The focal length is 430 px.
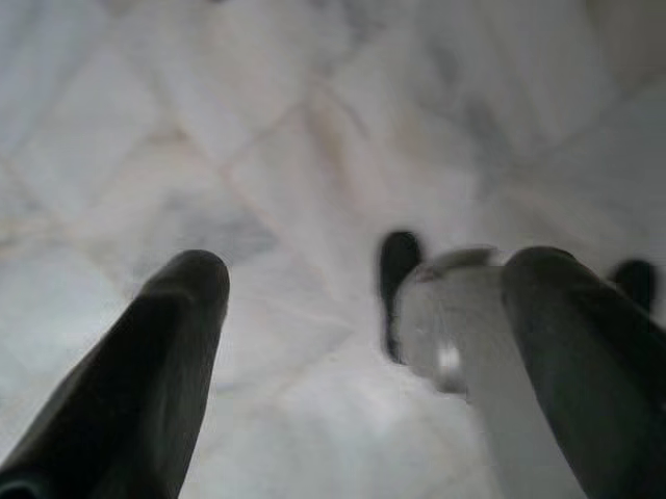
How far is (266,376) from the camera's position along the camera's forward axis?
0.634 m

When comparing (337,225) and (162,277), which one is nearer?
(162,277)

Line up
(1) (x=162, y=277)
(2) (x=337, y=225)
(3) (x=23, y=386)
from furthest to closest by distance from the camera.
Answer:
(3) (x=23, y=386), (2) (x=337, y=225), (1) (x=162, y=277)

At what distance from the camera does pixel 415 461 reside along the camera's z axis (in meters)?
0.633

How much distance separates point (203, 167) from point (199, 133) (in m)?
0.049

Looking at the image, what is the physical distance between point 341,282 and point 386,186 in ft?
0.497

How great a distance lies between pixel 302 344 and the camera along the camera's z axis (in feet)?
2.054

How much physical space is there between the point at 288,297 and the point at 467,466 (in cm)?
36.8

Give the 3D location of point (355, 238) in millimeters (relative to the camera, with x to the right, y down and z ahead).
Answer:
(27, -14, 608)

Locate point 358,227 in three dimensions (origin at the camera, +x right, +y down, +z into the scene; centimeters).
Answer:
(3.1, -3.1, 60.7)

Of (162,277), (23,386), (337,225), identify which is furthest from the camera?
(23,386)

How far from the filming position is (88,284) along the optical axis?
643 mm

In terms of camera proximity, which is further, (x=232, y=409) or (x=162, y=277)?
(x=232, y=409)

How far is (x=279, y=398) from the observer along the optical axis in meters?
0.637

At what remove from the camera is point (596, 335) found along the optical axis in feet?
0.222

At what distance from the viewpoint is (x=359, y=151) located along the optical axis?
59.8 centimetres

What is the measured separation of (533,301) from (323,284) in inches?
21.06

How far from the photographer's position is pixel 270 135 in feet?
1.978

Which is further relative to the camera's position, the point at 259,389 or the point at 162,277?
the point at 259,389

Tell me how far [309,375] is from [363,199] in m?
0.274

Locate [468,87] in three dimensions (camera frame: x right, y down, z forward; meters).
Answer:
(0.183, -0.223, 0.583)

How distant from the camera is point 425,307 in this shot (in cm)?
26.0
